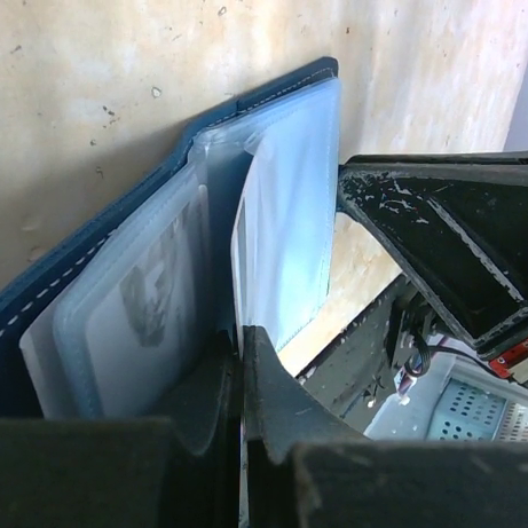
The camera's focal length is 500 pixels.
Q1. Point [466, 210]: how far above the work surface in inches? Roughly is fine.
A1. Its height is 2 inches.

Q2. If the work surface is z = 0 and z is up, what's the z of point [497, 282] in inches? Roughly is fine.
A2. Its height is 3 inches.

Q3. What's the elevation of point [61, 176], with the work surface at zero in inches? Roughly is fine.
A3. It's 0 inches up.

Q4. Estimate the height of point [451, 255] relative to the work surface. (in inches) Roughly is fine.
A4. It's 2 inches up.

